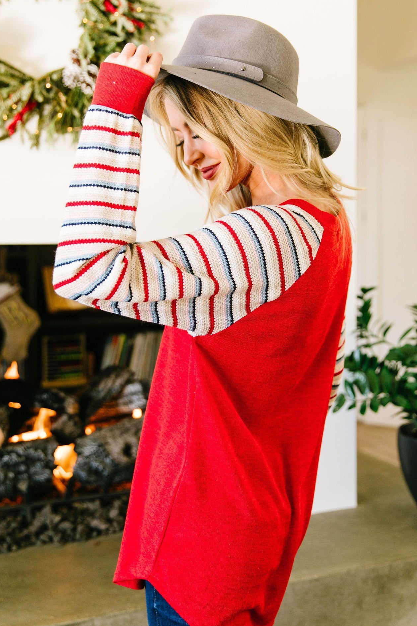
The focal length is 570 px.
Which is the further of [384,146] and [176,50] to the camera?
[384,146]

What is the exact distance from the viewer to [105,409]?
6.17ft

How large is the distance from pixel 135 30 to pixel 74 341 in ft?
3.10

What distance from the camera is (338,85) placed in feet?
6.16

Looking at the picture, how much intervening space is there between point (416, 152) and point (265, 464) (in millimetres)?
3021

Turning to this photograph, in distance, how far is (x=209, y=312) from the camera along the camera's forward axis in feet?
2.18

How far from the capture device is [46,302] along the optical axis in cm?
180

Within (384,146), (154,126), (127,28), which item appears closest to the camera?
(154,126)

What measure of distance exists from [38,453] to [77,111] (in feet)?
3.37

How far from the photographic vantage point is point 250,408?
75 centimetres

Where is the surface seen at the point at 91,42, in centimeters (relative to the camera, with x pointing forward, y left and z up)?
(157, 32, 75)

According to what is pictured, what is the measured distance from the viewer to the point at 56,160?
166cm

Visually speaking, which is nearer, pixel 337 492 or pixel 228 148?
pixel 228 148

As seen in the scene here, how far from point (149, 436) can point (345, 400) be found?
117 cm

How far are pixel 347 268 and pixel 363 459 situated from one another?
196 cm

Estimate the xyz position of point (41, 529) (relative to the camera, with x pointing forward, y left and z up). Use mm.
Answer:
(1751, 506, -655)

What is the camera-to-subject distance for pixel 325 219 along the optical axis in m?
0.73

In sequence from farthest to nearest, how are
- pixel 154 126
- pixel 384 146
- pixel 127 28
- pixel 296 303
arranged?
pixel 384 146
pixel 127 28
pixel 154 126
pixel 296 303

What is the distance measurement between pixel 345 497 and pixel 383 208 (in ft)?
6.55

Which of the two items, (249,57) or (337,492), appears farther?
(337,492)

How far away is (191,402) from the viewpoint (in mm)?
726

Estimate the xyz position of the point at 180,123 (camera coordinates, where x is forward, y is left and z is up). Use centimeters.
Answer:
(79, 4, 26)

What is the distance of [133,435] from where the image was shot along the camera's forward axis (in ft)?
6.06
